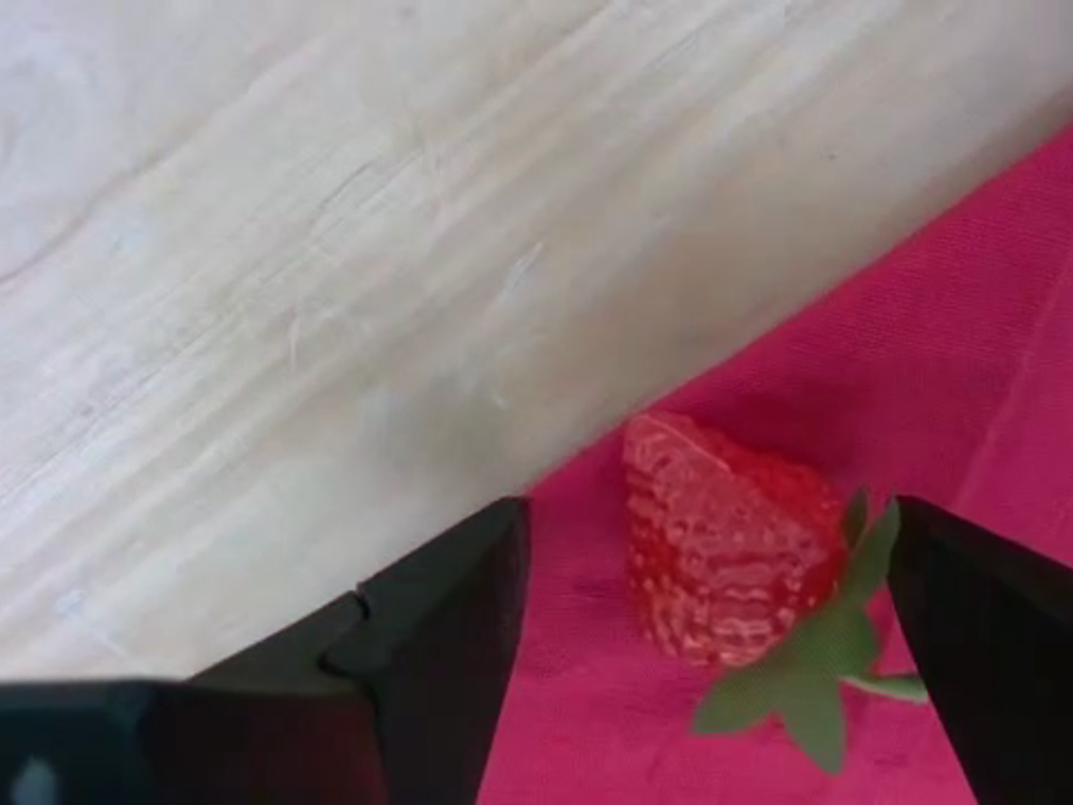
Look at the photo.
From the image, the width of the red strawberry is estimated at 2.9 centimetres.
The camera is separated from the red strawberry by 9.5 centimetres.
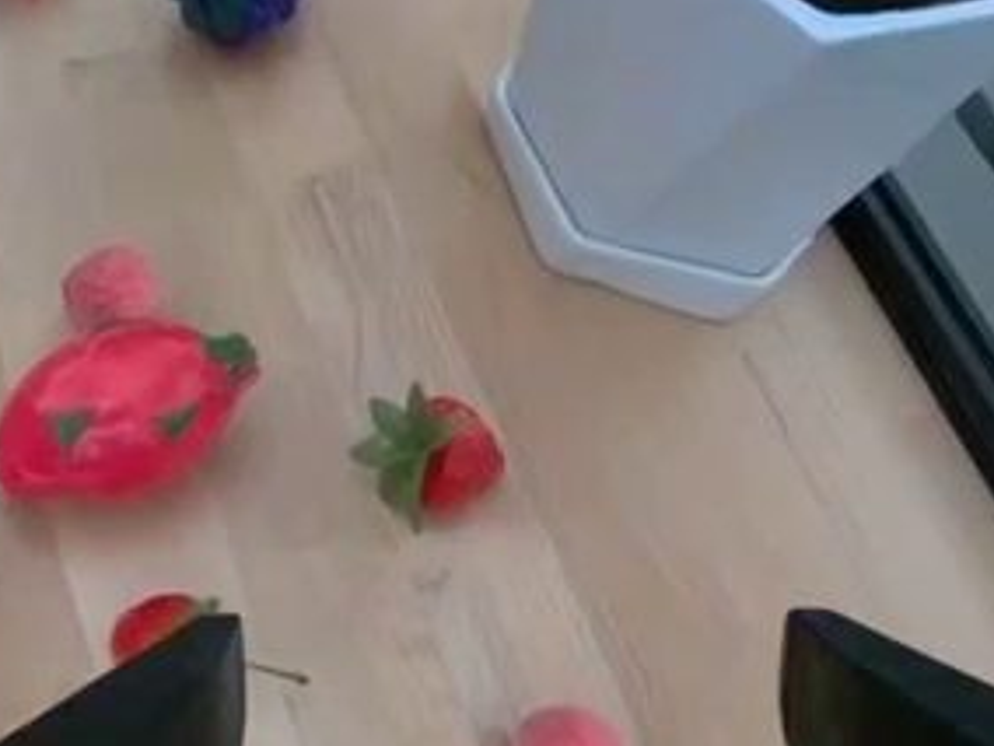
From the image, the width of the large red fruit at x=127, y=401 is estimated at 6.0 centimetres.
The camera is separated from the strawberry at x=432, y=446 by 32.8 centimetres.
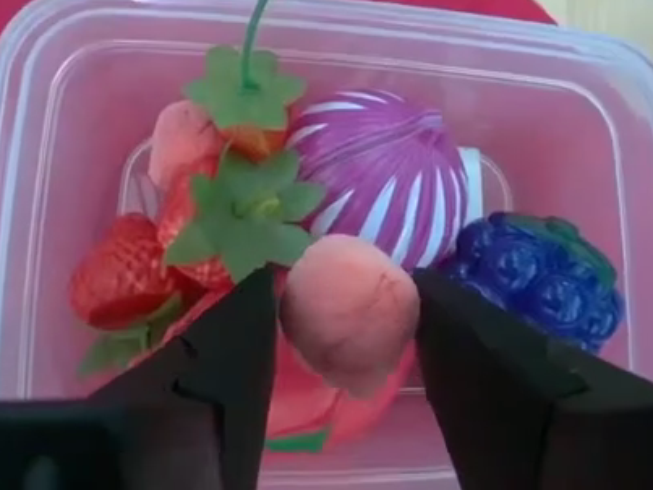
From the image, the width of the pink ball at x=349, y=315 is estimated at 2.5 centimetres.
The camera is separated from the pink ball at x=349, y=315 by 9.1 centimetres.
